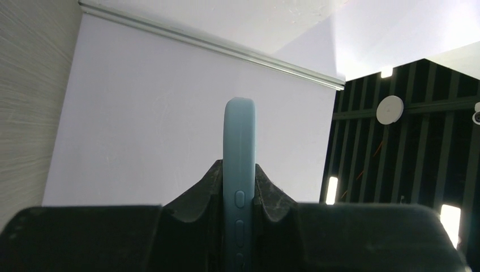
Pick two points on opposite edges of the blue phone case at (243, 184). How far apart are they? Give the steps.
True size ≈ 1.2 cm
Edge pixels: (223, 184), (255, 185)
Size in the image = √((255 - 223)² + (185 - 184)²) = 32 px
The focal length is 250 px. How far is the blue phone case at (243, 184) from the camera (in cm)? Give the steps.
Depth = focal length × true size / size in the image = 250 × 1.2 / 32 = 9.4 cm
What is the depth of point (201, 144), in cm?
83.3
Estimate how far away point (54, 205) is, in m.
0.685
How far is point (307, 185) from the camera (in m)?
0.985
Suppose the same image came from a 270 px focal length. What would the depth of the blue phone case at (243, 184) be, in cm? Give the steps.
Depth = focal length × true size / size in the image = 270 × 1.2 / 32 = 10.1 cm
